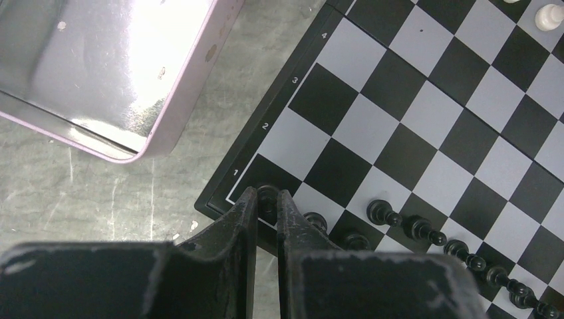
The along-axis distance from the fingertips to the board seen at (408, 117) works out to 2.1 inches.
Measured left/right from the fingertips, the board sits 3.3 inches to the right.
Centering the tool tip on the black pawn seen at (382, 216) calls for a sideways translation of 2.6 inches to the right.
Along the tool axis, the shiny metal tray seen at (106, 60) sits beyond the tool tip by 2.7 inches.
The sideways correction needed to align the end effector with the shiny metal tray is 3.8 inches to the left.
